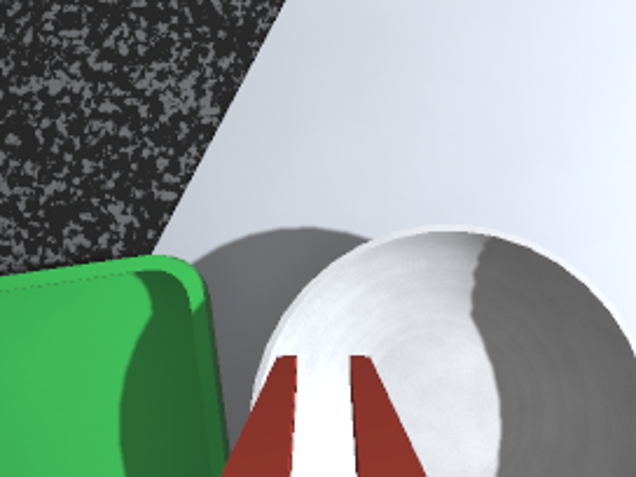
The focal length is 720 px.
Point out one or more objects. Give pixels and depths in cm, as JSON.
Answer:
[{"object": "tray", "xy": [33, 445], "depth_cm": 36.1}, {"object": "bowl", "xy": [478, 410], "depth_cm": 35.8}]

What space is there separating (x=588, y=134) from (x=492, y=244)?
0.091m

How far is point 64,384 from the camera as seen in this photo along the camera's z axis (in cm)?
36.1

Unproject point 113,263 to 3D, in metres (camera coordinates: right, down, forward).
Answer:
(-0.098, 0.011, 0.348)

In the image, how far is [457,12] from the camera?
0.368 m

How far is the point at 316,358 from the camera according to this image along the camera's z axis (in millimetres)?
347

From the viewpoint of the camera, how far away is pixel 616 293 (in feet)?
1.192

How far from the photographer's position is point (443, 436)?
1.175ft

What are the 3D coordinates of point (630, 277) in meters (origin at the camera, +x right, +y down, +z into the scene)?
(0.155, 0.019, 0.364)

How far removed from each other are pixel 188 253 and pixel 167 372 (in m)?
0.059

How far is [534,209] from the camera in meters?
0.365

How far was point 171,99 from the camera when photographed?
1.212 feet

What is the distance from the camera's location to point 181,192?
0.368m
